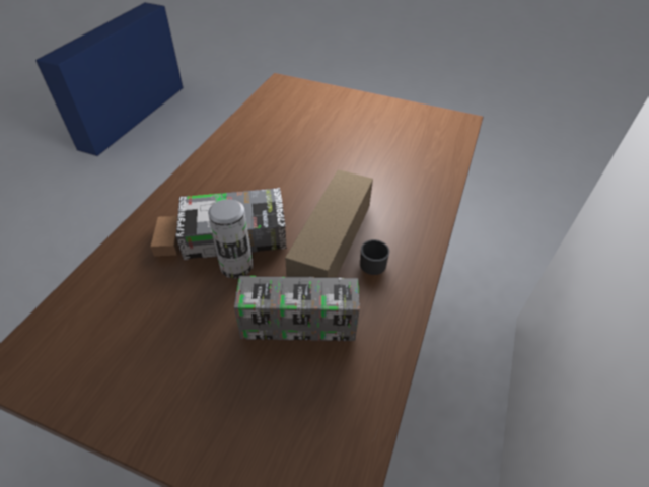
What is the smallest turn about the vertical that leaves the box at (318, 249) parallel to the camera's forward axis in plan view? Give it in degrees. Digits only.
20
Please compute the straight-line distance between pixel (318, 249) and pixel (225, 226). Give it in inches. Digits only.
6
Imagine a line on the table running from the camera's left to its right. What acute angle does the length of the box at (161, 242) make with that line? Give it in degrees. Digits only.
85
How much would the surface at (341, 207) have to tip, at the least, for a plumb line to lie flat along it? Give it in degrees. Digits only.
90
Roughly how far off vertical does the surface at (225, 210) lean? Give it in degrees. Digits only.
90
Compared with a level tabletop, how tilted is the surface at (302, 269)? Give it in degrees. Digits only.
89
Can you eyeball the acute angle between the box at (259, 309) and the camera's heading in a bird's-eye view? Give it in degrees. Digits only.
89
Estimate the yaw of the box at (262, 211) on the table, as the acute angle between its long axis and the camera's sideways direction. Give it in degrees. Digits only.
9
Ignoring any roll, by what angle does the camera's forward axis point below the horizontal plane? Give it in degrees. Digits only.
47
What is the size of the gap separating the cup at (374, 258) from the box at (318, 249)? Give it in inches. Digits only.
1
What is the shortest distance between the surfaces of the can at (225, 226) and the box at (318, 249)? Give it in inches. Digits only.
3
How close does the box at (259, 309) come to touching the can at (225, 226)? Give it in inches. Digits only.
2
